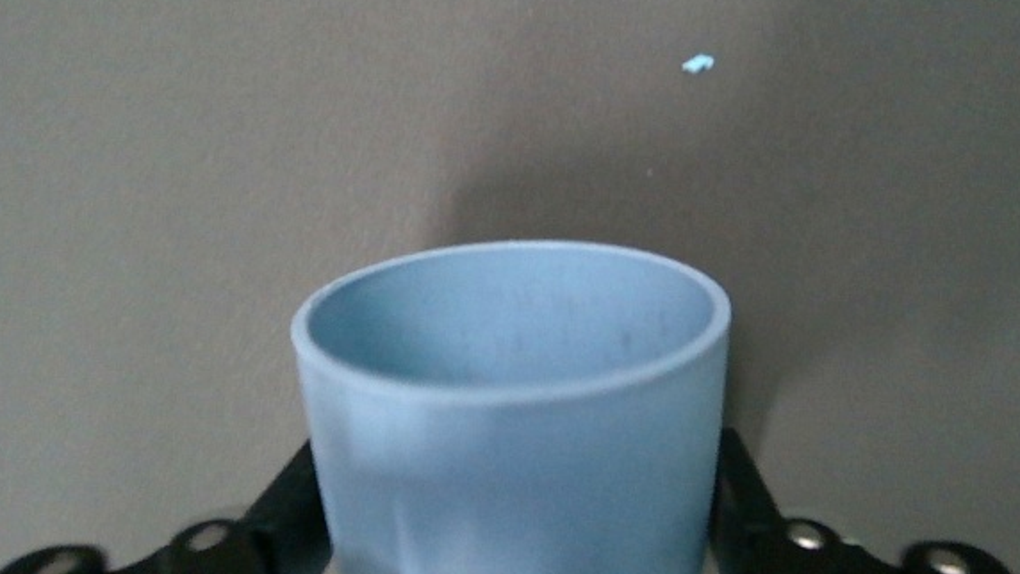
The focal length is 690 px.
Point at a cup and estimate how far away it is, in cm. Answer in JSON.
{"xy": [514, 398], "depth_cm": 10.1}
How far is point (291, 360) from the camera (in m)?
0.196
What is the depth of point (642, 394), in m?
0.108
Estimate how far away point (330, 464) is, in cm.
11.5
